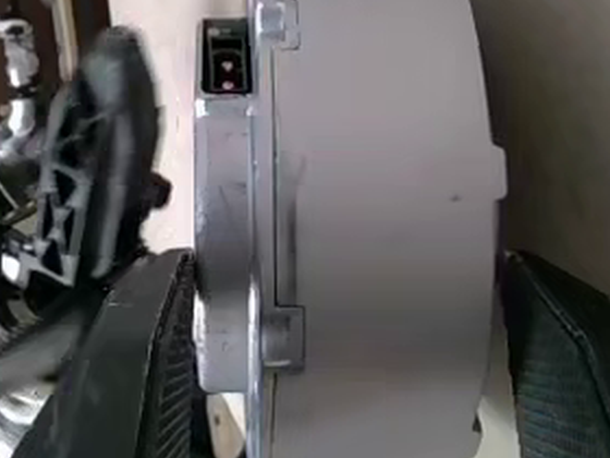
### Which is the more faraway one, the point at <537, 147> or the motor housing seen at <391, 217>?
My answer is the point at <537, 147>.

### What's the z-distance of the point at <266, 393> from the camera?
It's 95 millimeters away.

### Please report the distance between the lens and the point at <491, 240>.
Roughly 90 millimeters.

### what is distance of the point at <279, 42> to the camera
92 millimeters or so.

### Measure the straight-line distance from the point at <279, 42> to the motor housing seen at <391, 217>.
That's roughly 22 millimeters.

